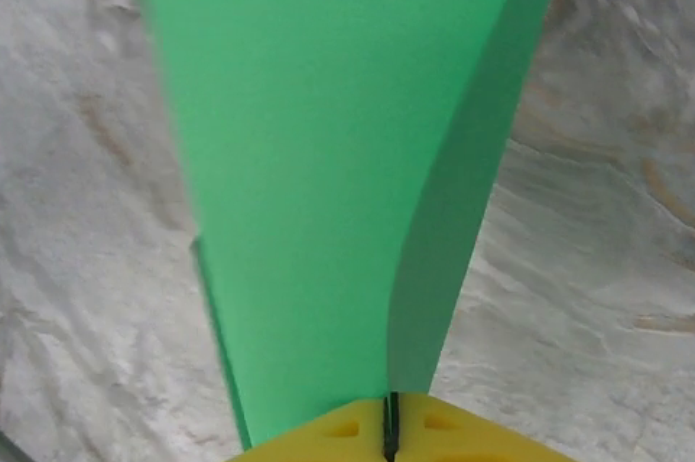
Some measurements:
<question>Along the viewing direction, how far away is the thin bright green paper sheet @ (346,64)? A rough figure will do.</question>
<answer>Looks like 11 centimeters.</answer>
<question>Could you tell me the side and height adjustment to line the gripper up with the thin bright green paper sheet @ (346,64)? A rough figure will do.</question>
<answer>The offset is 1 centimeter left and 5 centimeters up.</answer>
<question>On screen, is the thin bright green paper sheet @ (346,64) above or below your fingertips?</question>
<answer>The thin bright green paper sheet @ (346,64) appears above the fingertips in the photo.</answer>
